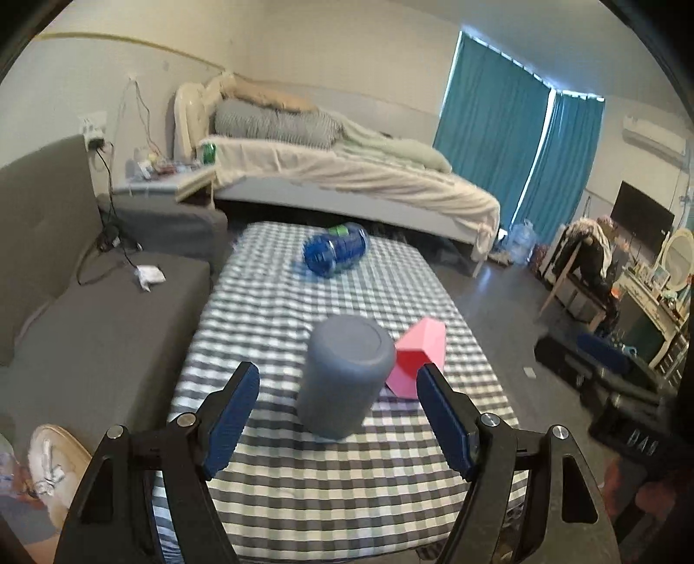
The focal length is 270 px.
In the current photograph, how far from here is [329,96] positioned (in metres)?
2.206

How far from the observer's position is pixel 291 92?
215.6 centimetres

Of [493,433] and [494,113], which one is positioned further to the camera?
[494,113]

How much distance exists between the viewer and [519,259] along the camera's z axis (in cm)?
232.5

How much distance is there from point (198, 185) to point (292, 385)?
116.4cm

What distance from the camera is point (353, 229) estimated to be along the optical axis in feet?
1.483

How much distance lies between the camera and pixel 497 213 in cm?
145.5

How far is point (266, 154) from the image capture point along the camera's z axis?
1.290 metres

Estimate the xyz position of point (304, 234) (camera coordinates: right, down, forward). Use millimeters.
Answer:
(-71, -134, 554)

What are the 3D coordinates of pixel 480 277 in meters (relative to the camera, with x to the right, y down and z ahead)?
(1.088, -0.152, 1.816)

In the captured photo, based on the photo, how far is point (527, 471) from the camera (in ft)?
0.649

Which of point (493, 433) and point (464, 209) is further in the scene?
point (464, 209)

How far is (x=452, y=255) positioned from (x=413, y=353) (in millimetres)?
1814

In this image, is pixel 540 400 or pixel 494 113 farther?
pixel 494 113

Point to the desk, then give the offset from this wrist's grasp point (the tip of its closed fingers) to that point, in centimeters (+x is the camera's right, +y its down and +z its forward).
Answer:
[303,490], offset (-2.7, 12.0, 4.2)

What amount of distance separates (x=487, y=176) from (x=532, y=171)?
2.571 feet

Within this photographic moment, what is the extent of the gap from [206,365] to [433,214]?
1.535 metres

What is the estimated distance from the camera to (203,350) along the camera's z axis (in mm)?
264
